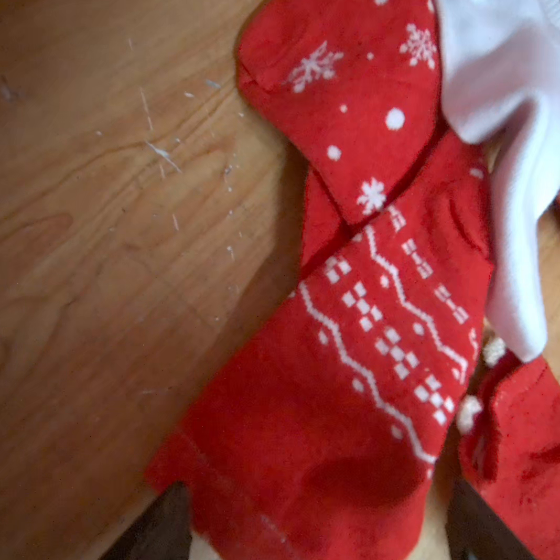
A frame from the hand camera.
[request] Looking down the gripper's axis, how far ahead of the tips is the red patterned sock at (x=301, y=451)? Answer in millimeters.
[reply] 13
